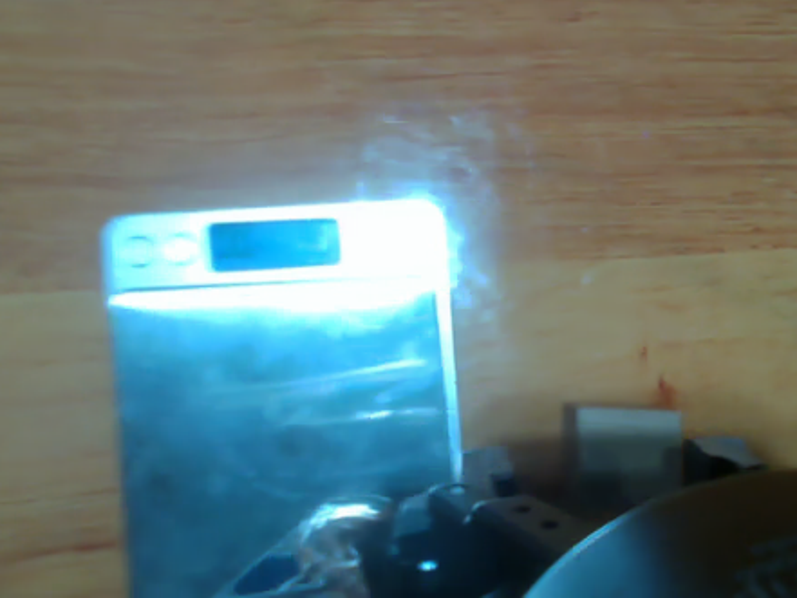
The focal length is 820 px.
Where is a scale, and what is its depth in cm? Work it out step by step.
Location: (281, 302)
Edge pixels: (117, 409), (455, 388)
Size in pixels = sqrt((455 - 117)^2 + (409 - 388)^2) = 339 px
Physical size: about 10.4 cm
Depth = focal length * physical size / size in pixels = 820 * 10.4 / 339 = 25.2 cm
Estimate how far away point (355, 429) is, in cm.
25.3
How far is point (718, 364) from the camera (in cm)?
27.0
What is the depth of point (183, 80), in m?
0.273
